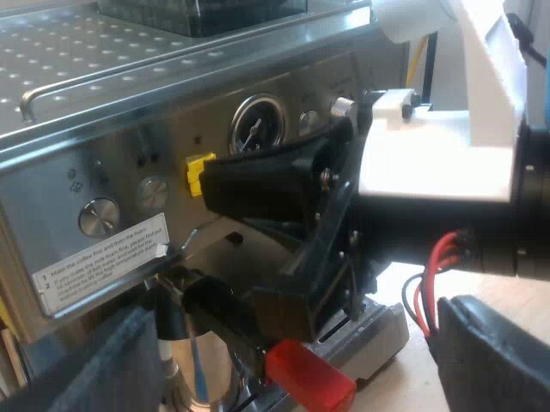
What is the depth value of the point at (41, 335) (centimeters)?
24.6 centimeters
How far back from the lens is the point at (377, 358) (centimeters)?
48.4 centimeters
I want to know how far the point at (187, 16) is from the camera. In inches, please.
12.8 inches
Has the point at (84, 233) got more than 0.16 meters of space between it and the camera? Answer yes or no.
yes
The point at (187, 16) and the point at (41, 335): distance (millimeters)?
204 millimeters
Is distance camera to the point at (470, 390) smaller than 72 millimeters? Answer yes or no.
no
